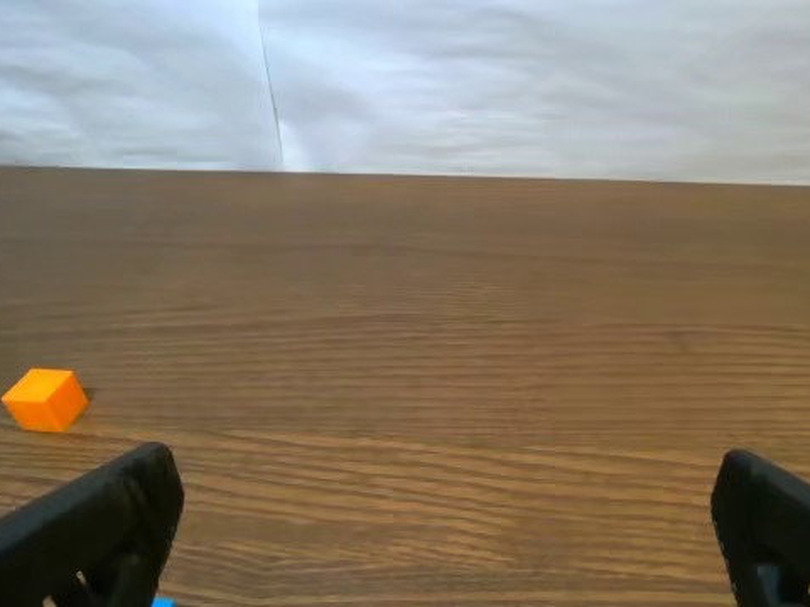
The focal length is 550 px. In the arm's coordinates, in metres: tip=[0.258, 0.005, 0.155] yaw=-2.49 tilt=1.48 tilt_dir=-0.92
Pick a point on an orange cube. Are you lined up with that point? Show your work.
Orange cube: pixel (44, 400)
Spot straight below the gripper: below the image
Error right in the image: about -0.234 m
Error up in the image: about 0.162 m
Image right, in the arm's axes = (cos(yaw), sin(yaw)) = (cos(-2.49), sin(-2.49)) = (-0.795, -0.606)
Image up, in the arm's axes = (-sin(yaw), cos(yaw)) = (0.606, -0.795)
Move = error right * image right + error up * image up = -0.234 * (-0.795, -0.606) + 0.162 * (0.606, -0.795) = (0.284, 0.013) m
Goal = tip + move = (0.258, 0.005) + (0.284, 0.013) = (0.542, 0.018) m
Length of the move = sqrt(0.284^2 + 0.013^2) = 0.284 m
Lined up (within 0.02 m)? 0.284 >= 0.02, so no
